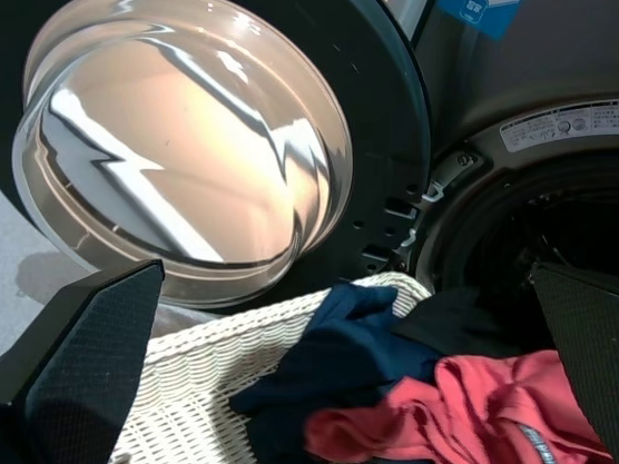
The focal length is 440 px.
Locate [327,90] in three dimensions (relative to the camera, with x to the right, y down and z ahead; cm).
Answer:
(1.4, -10.7, 33.1)

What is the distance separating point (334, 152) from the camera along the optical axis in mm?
365

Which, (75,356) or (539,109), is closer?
(75,356)

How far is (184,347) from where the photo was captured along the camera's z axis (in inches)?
12.63

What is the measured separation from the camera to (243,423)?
35.6cm

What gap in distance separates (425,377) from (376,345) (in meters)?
0.058

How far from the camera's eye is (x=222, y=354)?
1.165 ft

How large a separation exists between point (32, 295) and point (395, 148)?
2.085 ft

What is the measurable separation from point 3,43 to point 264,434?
1.190 feet

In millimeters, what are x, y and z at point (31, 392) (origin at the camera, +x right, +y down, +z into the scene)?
(-39, 23, 60)

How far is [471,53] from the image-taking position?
0.346 m

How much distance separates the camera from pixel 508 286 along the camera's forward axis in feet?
1.475

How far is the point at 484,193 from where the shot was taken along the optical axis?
0.401m

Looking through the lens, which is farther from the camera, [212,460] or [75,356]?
[212,460]

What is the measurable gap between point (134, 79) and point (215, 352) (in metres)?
0.221

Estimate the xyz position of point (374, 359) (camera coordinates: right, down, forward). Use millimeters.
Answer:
(54, 107, 363)

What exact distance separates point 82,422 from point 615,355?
0.097m

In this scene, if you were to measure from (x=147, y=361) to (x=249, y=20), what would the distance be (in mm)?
247

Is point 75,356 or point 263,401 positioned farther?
point 263,401

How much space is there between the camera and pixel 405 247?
0.463m

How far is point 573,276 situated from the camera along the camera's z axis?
0.096 meters
